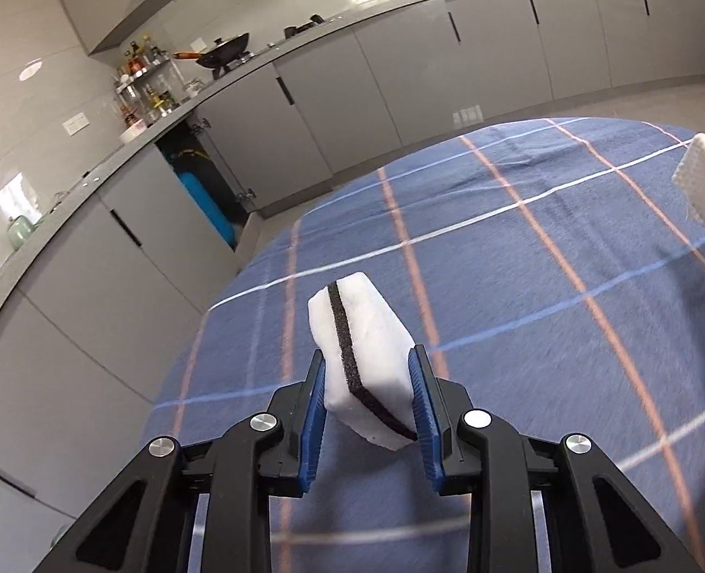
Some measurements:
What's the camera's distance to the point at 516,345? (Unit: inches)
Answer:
It's 6.2 inches away.
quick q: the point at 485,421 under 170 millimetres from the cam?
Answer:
Yes.
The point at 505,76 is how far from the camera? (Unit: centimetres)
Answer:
It's 126.0 centimetres away.
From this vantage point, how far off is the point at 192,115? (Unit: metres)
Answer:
1.359 metres, roughly.
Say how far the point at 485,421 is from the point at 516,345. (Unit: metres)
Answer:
approx 0.098 metres
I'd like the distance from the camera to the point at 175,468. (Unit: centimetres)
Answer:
6.0 centimetres.
